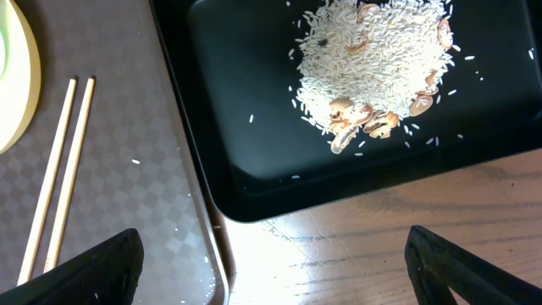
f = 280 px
### left or right of the jaws: the black tray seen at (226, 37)
Left, I think.

### How far forward along the tool axis does the black tray sit relative to the gripper's fingertips (centimetres)?
Approx. 16.9 cm.

### you're the gripper. is the chopstick seen at (46, 191) less than 60 cm from your fingertips?
yes

